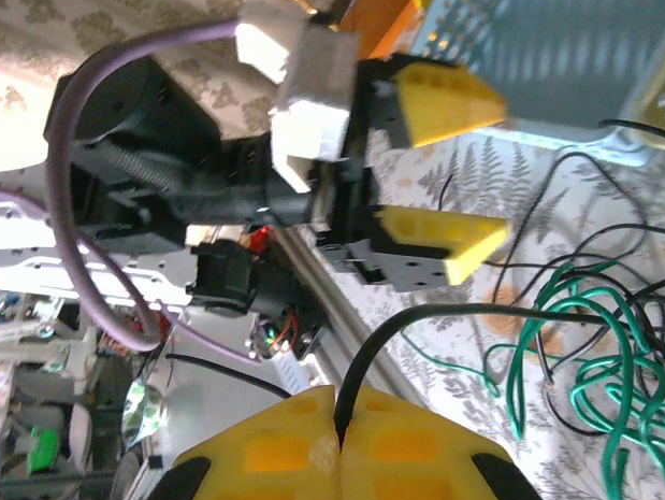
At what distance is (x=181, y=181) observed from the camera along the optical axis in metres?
0.224

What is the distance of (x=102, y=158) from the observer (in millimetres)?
201

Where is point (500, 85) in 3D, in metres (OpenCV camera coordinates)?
(0.160, -0.157, 0.395)

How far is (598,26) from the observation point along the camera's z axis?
334 mm

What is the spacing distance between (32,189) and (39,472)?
140.24 inches

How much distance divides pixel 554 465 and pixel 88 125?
355 mm

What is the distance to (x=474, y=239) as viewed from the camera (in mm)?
196

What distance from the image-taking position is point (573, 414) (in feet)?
0.953

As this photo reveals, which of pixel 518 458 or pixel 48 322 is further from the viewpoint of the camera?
pixel 48 322

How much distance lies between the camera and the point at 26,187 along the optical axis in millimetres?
297

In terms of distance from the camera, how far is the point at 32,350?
3.973 feet

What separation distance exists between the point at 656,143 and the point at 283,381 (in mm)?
478

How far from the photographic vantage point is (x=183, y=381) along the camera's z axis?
2.672ft

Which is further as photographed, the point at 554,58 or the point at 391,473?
the point at 554,58

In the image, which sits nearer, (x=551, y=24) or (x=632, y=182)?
(x=632, y=182)

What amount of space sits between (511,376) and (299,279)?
12.91 inches

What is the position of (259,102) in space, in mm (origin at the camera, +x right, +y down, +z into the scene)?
(-132, -266, 756)
